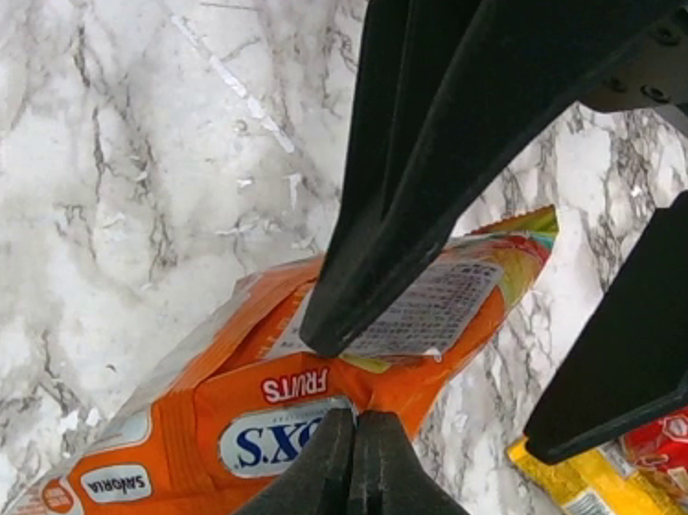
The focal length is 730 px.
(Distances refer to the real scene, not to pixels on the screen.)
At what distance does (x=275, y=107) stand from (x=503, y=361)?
0.620ft

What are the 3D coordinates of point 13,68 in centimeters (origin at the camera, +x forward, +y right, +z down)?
(36.4, -15.6, -8.8)

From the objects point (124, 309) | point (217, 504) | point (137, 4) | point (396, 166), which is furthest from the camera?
point (137, 4)

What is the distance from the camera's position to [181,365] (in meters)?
0.189

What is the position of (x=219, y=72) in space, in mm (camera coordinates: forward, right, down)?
(393, -64, -95)

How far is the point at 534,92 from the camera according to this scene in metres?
0.103

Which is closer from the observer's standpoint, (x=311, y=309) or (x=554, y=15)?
(x=554, y=15)

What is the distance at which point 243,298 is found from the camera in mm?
216

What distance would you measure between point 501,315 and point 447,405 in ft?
0.701

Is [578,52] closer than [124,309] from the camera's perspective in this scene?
Yes

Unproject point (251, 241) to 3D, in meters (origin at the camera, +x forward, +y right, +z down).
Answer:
(0.381, -0.047, -0.007)

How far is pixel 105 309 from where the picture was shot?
354 millimetres

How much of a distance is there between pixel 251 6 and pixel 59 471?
28.9 cm

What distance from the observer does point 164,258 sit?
0.366 meters

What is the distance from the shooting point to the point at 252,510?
9.0 centimetres

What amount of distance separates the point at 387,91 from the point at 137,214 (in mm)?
241

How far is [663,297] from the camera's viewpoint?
0.158 meters

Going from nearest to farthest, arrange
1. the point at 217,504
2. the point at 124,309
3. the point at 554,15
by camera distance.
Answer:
the point at 554,15
the point at 217,504
the point at 124,309

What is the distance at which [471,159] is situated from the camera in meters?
0.114

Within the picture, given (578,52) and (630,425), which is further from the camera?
(630,425)

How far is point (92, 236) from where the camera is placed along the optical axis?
35.9 centimetres

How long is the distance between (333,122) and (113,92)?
113mm

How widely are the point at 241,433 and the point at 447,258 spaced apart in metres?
0.087
